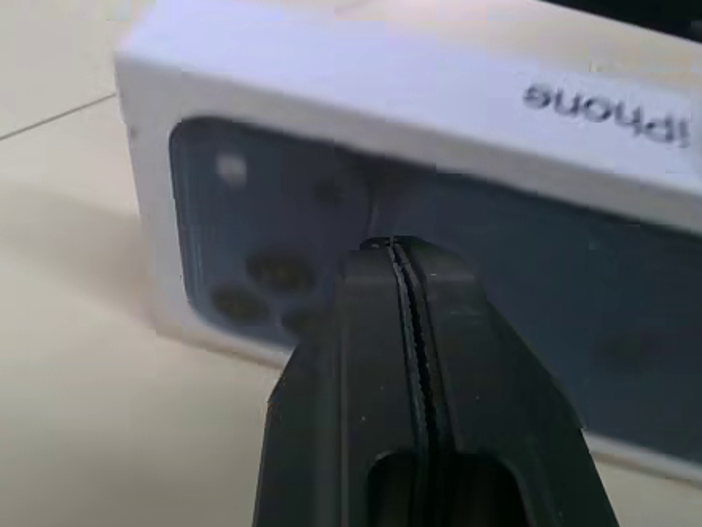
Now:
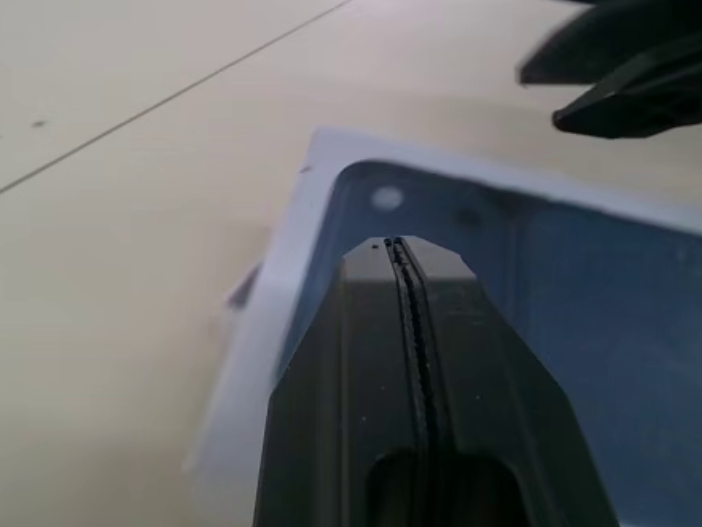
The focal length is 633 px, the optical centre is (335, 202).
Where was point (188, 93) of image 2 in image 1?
hidden
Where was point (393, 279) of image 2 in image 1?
on the gripper
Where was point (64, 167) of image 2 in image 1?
hidden
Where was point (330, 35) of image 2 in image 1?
[361, 23]
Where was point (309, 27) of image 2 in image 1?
[344, 15]
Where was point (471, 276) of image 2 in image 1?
on the gripper
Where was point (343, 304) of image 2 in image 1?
on the gripper
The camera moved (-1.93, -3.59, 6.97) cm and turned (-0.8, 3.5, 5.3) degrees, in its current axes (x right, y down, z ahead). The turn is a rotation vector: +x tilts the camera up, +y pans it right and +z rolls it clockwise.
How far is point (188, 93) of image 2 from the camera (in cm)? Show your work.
Match in image 1: hidden, so can't triangulate
Estimated depth: about 31.3 cm
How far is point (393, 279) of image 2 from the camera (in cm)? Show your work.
Match in image 1: it moves with the camera, so can't triangulate
Estimated depth: about 7.8 cm
